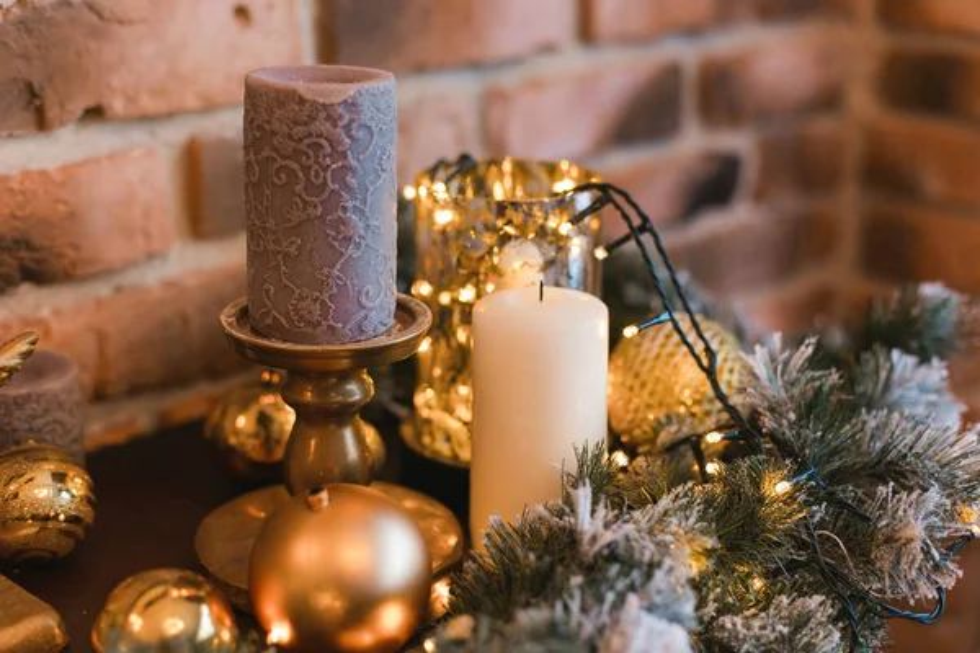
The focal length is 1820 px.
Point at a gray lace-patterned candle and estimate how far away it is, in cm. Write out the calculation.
Position in the image: (320, 203)
Endpoints: (317, 66), (320, 343)
Apparent size = √((320 - 317)² + (343 - 66)²) = 277 px
Physical size ≈ 12.5 cm
Distance = focal length · physical size / apparent size = 1820 · 12.5 / 277 = 82.1 cm
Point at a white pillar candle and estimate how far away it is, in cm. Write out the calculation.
Position in the image: (533, 395)
Endpoints: (481, 546), (559, 288)
Apparent size = √((559 - 481)² + (546 - 288)²) = 270 px
Physical size ≈ 12.8 cm
Distance = focal length · physical size / apparent size = 1820 · 12.8 / 270 = 86.3 cm
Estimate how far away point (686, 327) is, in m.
0.97
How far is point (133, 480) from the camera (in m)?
0.98
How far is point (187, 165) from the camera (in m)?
1.06
